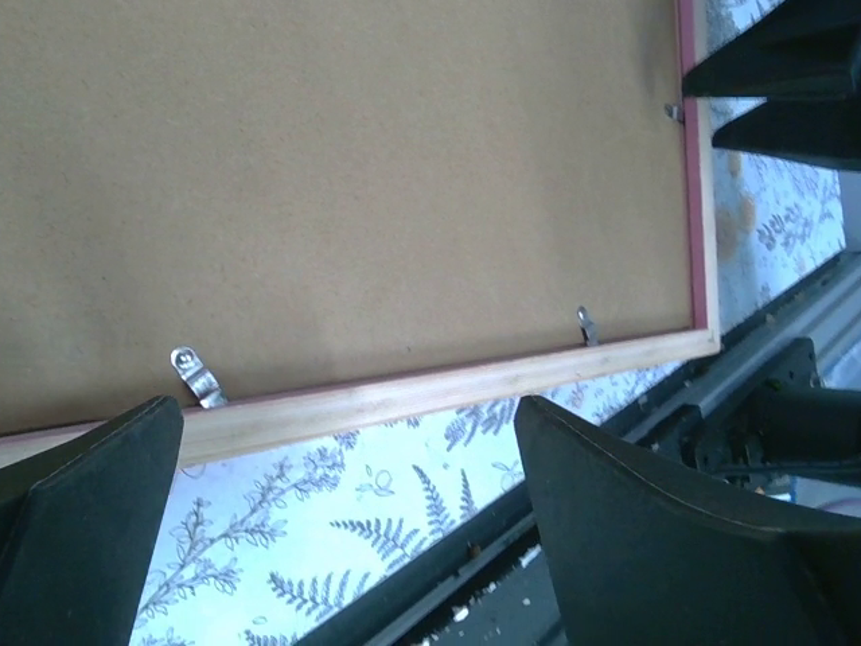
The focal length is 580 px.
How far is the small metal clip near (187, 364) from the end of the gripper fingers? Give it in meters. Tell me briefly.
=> I estimate 0.065 m.
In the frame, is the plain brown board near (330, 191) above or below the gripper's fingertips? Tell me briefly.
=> In the frame, the plain brown board near (330, 191) is above the gripper's fingertips.
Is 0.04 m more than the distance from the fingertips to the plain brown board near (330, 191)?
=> no
